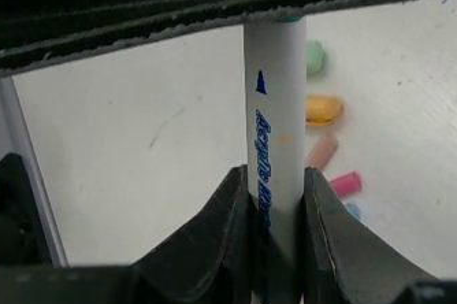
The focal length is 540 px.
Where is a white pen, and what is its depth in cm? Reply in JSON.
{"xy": [275, 60], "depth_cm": 10.8}
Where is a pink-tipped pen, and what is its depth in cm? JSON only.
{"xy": [348, 184], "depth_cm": 33.4}
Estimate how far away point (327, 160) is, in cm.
35.3
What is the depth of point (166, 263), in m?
0.082
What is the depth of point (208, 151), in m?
0.408
